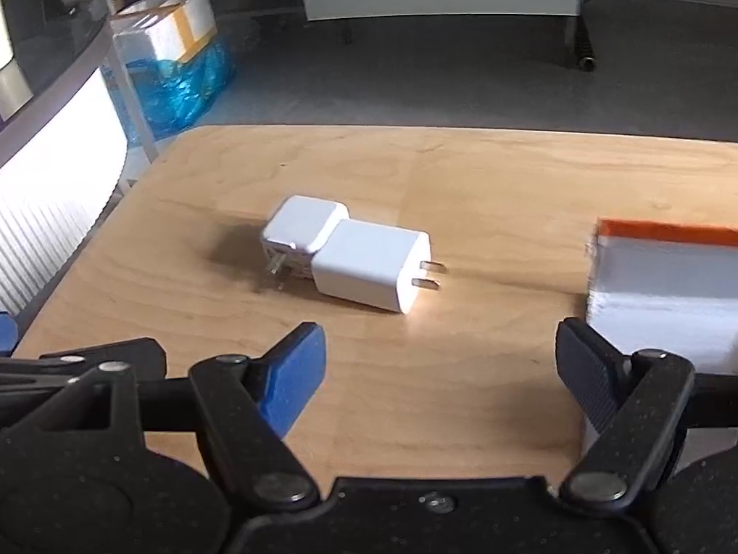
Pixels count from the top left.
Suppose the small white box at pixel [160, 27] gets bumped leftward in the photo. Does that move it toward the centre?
No.
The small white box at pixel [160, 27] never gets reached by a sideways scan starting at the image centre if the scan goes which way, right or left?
Right.
